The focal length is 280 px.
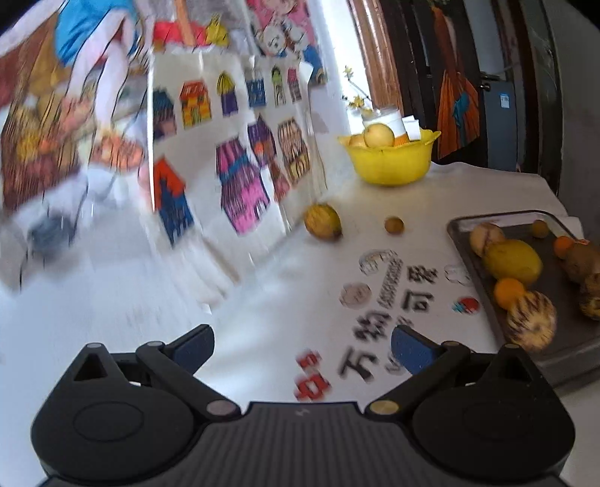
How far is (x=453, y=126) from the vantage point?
2.956ft

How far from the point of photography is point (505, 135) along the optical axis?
1389mm

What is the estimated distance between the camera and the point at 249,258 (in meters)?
0.327

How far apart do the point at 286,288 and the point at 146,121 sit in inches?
9.77

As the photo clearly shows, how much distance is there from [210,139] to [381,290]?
252 millimetres

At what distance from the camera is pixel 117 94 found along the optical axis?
0.165 m

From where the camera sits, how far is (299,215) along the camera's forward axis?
43.2 cm

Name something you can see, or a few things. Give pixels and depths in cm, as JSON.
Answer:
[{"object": "pale round fruit", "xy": [379, 135], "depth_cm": 44.4}, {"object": "white printed cloth", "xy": [263, 285], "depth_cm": 36.0}, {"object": "small brown fruit", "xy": [394, 225], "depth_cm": 39.0}, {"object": "yellow bowl", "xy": [390, 161], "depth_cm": 47.9}, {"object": "wall", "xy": [240, 180], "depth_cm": 31.7}, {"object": "large yellow fruit", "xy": [512, 260], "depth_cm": 23.2}]

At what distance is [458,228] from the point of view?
36.1 centimetres

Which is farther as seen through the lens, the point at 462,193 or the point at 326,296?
the point at 462,193

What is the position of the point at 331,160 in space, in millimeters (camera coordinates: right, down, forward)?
(59, -208, 550)

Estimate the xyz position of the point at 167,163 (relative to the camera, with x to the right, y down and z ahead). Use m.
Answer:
(-0.124, -0.089, 0.224)

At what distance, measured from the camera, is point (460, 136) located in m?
0.963

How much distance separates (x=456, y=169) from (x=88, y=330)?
28.01 inches

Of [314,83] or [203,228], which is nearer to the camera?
[203,228]

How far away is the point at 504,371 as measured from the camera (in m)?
0.067

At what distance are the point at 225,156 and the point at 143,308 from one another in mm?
183
